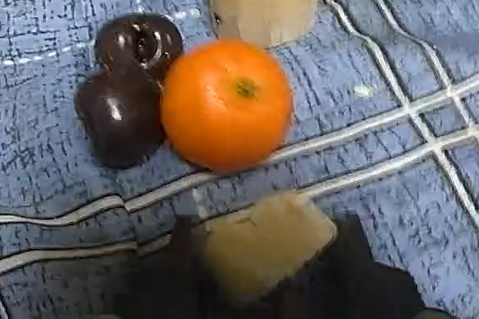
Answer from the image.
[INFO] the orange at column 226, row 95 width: 1.3 in.
